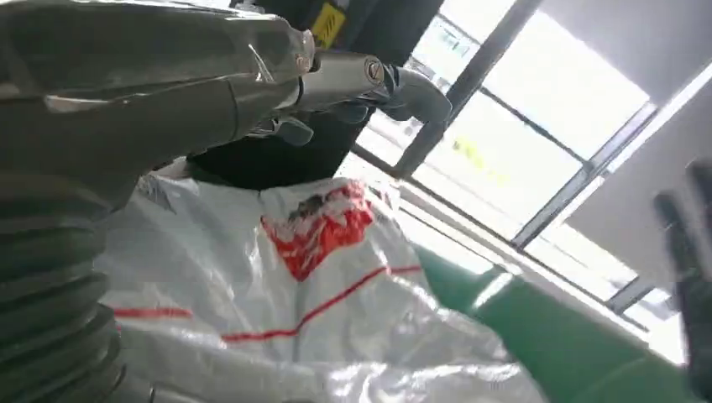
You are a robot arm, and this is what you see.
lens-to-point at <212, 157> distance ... 386 mm
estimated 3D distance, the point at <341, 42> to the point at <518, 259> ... 3423 mm
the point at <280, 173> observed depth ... 380 mm
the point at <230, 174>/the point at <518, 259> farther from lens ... the point at <518, 259>
